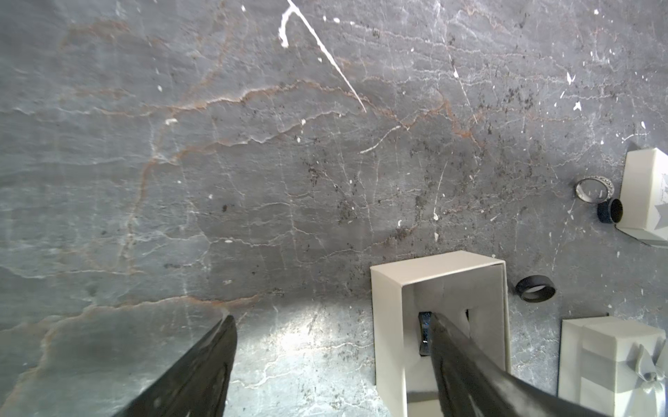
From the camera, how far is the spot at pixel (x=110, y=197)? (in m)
about 0.103 metres
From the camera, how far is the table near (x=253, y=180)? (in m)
about 0.122 metres
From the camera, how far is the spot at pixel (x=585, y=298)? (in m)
about 0.208 metres
